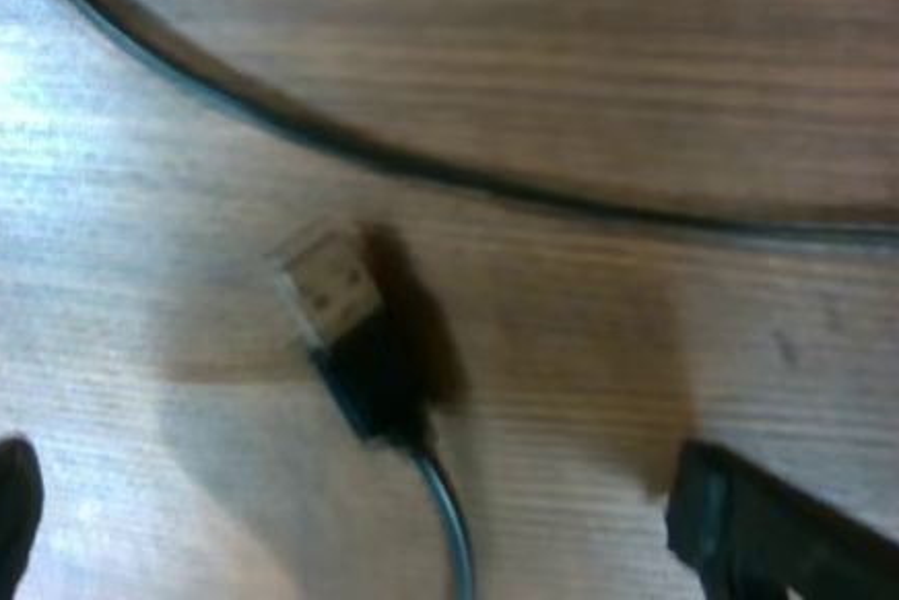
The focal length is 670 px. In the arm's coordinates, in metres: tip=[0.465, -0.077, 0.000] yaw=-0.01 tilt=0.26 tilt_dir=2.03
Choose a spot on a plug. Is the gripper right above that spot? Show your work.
Plug: at (324, 279)
Where the gripper would land: (371, 446)
Offset right in the picture ~ -0.006 m
Offset up in the picture ~ 0.025 m
Picture right, in the arm's axes = (cos(yaw), sin(yaw)) = (cos(-0.01), sin(-0.01)) = (1.000, -0.010)
Picture up, in the arm's axes = (-sin(yaw), cos(yaw)) = (0.010, 1.000)
Move = offset right * picture right + offset up * picture up = -0.006 * (1.000, -0.010) + 0.025 * (0.010, 1.000) = (-0.006, 0.025) m
New position = tip + move = (0.465, -0.077) + (-0.006, 0.025) = (0.459, -0.052) m
Distance to move = sqrt((-0.006)**2 + 0.025**2) = 0.026 m
Lined up (within 0.02 m)? 0.026 >= 0.02, so no
